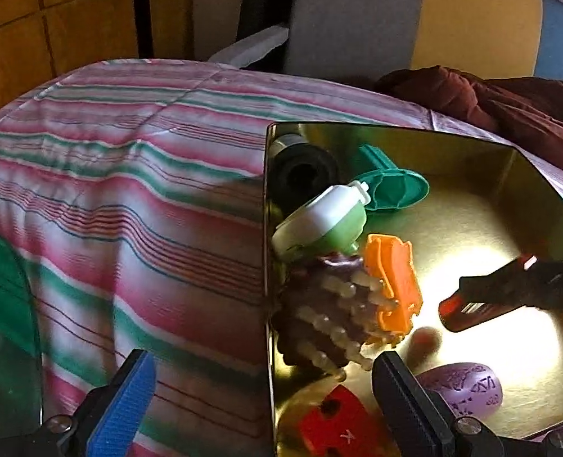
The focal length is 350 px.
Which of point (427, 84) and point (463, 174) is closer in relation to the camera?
point (463, 174)

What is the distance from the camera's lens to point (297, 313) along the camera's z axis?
0.152 metres

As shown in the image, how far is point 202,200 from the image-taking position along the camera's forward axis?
29.8cm

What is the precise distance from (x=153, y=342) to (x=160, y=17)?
1.248m

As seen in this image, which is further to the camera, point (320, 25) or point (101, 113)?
point (320, 25)

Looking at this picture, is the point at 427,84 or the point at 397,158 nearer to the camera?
the point at 397,158

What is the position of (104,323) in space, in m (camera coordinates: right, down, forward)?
(-0.113, 0.059, 0.195)

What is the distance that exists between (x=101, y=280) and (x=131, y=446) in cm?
12.0

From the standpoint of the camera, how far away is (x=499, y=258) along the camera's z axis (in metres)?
0.263

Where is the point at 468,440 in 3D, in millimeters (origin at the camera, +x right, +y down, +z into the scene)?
(43, 46, 59)

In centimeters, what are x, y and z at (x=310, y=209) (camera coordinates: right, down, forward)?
(1.7, -1.1, 20.3)

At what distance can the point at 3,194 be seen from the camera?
0.290 meters

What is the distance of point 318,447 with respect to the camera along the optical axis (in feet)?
0.449

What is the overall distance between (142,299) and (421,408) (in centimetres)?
18.9

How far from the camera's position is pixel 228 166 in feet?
1.112

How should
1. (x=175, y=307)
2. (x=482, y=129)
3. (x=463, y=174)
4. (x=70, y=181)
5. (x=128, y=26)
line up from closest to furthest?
(x=175, y=307), (x=70, y=181), (x=463, y=174), (x=482, y=129), (x=128, y=26)

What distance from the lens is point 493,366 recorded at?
188 millimetres

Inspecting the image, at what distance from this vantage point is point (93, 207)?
0.283 meters

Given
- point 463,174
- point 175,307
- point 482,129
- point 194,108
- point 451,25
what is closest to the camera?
point 175,307

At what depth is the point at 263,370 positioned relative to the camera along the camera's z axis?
0.186 metres

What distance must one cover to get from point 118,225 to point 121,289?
6.5cm

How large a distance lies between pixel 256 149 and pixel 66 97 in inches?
16.11

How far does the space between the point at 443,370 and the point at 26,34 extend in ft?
3.231
